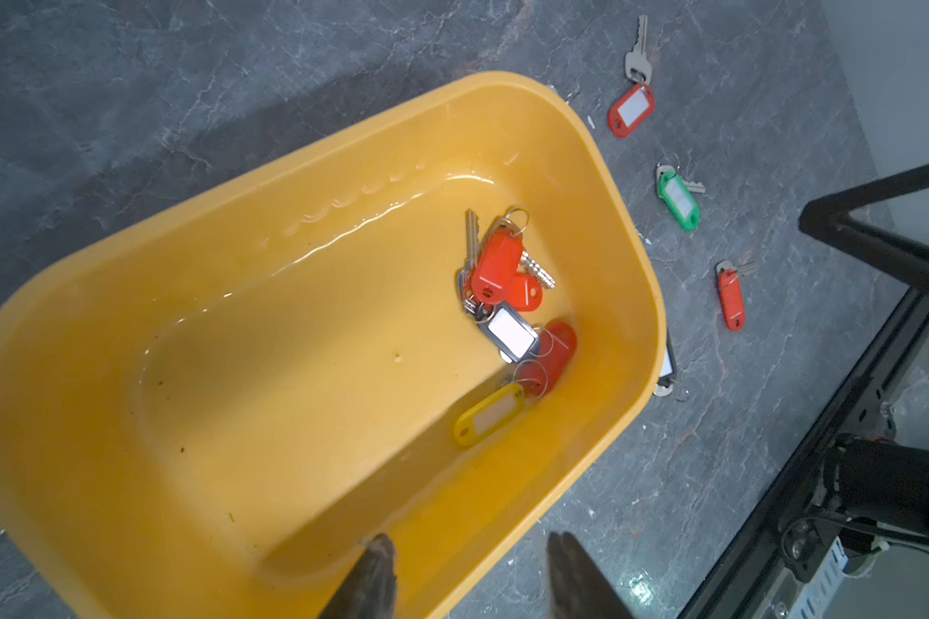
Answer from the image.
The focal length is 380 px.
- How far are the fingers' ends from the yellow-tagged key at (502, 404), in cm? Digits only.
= 12.8
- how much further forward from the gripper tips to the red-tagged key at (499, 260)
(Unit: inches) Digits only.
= 6.0
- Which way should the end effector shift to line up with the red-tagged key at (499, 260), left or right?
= right
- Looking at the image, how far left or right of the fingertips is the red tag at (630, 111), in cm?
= 11.7 to the right
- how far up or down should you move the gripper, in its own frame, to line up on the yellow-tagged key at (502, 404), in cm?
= 4.5 down
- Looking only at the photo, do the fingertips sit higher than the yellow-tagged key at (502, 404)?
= no
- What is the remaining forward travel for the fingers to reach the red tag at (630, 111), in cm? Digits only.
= 25.4
